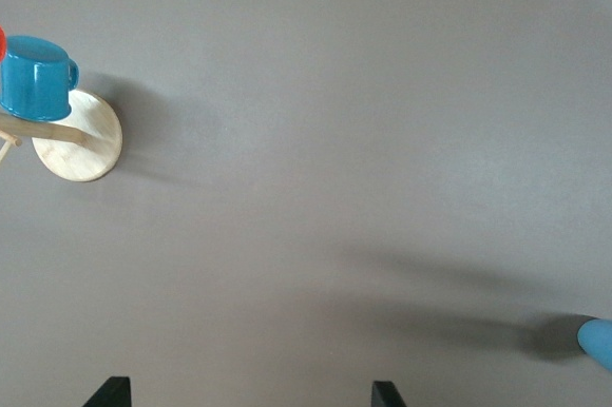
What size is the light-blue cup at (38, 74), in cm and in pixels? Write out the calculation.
Physical size ~ 9.0 cm
Edge pixels: (27, 119), (47, 41)
Apparent size = sqrt((47 - 27)**2 + (119 - 41)**2) = 81 px
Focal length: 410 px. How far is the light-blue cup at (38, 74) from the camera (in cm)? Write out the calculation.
Depth = focal length * physical size / apparent size = 410 * 9.0 / 81 = 45.6 cm
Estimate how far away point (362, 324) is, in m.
0.640
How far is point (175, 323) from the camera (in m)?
0.650
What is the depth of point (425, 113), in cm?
57.8
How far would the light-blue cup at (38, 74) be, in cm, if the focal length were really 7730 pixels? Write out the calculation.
Depth = focal length * physical size / apparent size = 7730 * 9.0 / 81 = 858.9 cm
